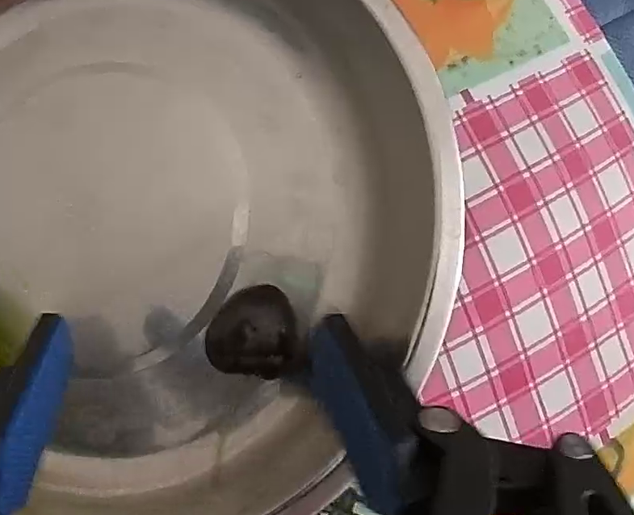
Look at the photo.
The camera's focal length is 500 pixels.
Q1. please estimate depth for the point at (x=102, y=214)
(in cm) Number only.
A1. 15.7

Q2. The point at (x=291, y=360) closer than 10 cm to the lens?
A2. nope

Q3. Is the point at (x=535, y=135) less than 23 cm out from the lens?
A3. yep

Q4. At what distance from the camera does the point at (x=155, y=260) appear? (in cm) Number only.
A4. 15.6

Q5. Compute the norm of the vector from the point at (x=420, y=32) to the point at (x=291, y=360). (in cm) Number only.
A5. 11.9

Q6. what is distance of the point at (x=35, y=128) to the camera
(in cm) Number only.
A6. 15.8

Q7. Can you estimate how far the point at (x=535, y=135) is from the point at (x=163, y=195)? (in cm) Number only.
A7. 13.1

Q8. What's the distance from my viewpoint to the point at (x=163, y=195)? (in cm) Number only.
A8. 15.8

